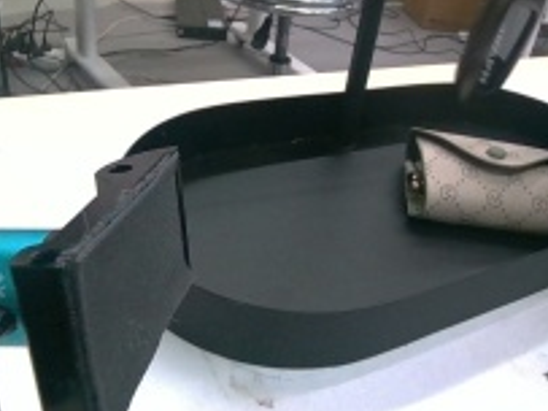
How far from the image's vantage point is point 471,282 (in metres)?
0.237

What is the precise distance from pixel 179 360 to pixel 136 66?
180.8 cm

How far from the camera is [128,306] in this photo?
81mm

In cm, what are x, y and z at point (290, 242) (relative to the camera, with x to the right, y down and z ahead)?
(0.9, 1.7, 28.7)

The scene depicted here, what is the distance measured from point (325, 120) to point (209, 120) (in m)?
0.075

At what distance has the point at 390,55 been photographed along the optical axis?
2.276 metres

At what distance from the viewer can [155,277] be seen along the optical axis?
0.291ft

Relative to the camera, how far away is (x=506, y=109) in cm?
38.6

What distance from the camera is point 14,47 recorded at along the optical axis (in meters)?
1.864

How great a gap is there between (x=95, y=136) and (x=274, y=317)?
0.631ft

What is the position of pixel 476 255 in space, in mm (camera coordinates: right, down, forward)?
(104, 26, 292)

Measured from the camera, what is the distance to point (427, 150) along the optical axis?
31.1 centimetres

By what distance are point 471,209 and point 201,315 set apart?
6.06 inches

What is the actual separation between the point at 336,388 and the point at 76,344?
6.55 inches

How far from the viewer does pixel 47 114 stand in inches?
14.40

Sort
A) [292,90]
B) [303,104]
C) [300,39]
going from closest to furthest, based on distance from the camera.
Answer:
[303,104] < [292,90] < [300,39]

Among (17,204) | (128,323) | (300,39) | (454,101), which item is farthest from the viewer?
(300,39)

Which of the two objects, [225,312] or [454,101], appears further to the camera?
[454,101]

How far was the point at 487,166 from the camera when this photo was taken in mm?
298

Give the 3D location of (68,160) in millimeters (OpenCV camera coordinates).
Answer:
(-108, -24, 328)

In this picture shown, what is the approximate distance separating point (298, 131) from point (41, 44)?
1.784 m

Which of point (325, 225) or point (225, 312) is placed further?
point (325, 225)

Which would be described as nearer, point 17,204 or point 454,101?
point 17,204
